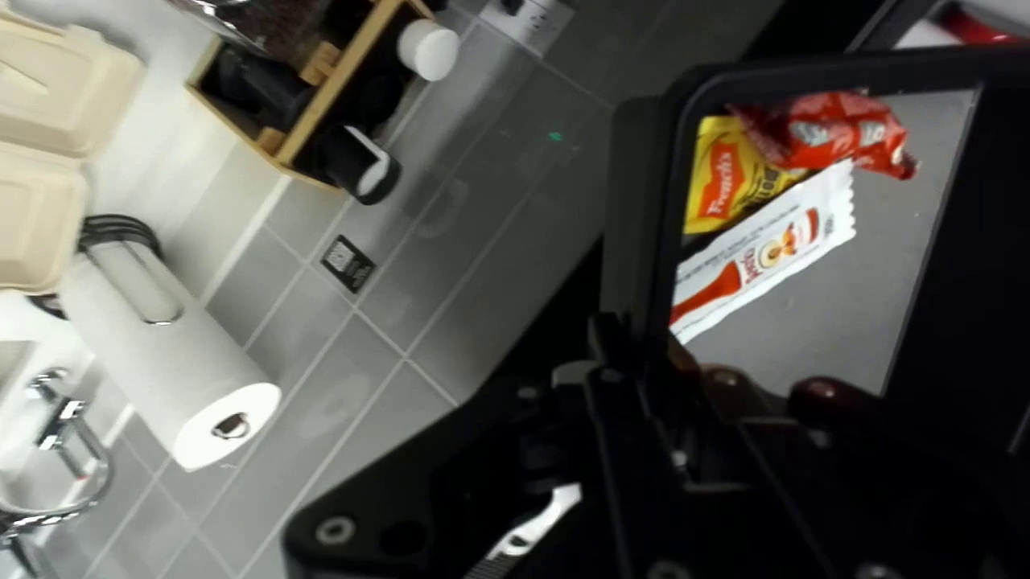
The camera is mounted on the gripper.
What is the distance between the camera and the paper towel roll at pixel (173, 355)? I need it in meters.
Looks like 0.667 meters.
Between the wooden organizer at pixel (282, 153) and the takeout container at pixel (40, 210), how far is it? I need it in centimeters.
Straight line: 27.0 centimeters.
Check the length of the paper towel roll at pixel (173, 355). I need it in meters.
Around 0.300 meters long.
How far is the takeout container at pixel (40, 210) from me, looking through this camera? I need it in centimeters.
Approximately 65.8 centimeters.
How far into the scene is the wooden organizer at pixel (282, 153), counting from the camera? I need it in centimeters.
It's roughly 67.7 centimeters from the lens.
